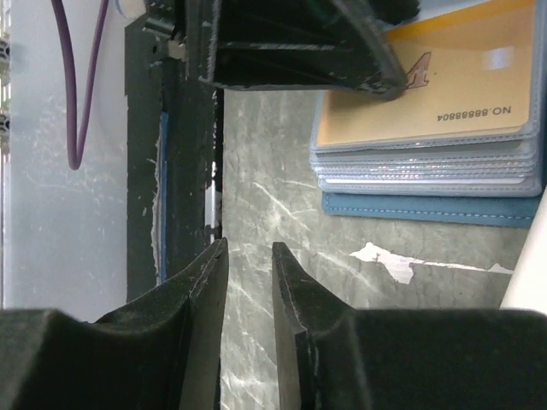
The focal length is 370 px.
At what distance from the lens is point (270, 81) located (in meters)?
0.151

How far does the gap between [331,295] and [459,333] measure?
5.9 cm

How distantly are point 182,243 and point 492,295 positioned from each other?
0.214 m

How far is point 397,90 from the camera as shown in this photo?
155 millimetres

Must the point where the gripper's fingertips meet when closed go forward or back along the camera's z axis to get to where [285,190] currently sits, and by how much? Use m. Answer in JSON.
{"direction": "forward", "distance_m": 0.081}

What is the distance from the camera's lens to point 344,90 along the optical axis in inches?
6.24

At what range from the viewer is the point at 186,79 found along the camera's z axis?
0.948 ft

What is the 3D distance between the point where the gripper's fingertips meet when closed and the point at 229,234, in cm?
11.5

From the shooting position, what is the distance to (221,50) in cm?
14.1

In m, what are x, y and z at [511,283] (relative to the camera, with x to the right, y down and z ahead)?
(0.071, 0.023, 0.113)

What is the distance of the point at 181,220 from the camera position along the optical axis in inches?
11.62

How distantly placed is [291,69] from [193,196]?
159mm

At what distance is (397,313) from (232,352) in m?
0.249

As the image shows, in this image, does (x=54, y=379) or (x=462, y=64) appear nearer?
(x=54, y=379)

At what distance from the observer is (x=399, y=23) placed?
0.174 m

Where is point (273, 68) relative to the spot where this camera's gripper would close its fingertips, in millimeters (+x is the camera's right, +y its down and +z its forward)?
(10, -73, 1)

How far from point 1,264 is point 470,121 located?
0.747m

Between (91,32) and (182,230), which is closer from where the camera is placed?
(182,230)

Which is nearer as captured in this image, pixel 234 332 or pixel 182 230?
pixel 234 332

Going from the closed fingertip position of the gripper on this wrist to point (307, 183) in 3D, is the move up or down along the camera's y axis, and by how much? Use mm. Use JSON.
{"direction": "up", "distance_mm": 31}

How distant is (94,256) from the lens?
387 mm

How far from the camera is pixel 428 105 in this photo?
153mm

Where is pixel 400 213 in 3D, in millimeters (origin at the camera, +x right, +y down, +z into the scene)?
(62, 4, 183)

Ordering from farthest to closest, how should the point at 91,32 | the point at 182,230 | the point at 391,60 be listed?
1. the point at 91,32
2. the point at 182,230
3. the point at 391,60

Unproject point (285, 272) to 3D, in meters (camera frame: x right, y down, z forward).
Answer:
(0.003, 0.019, 0.105)

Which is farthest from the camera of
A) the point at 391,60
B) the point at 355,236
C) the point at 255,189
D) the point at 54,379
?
the point at 255,189

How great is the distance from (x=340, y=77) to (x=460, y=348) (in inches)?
5.38
